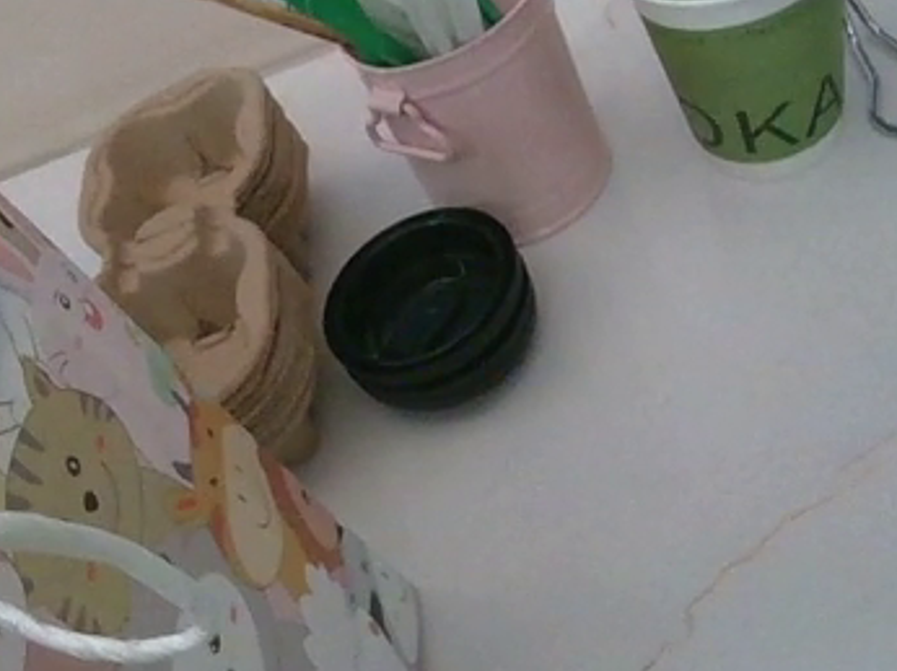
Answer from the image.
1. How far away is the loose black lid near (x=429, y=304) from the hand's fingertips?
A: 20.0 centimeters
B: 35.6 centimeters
B: 35.6 centimeters
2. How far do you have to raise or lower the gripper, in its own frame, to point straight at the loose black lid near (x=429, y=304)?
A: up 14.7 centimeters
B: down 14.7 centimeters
B: down 14.7 centimeters
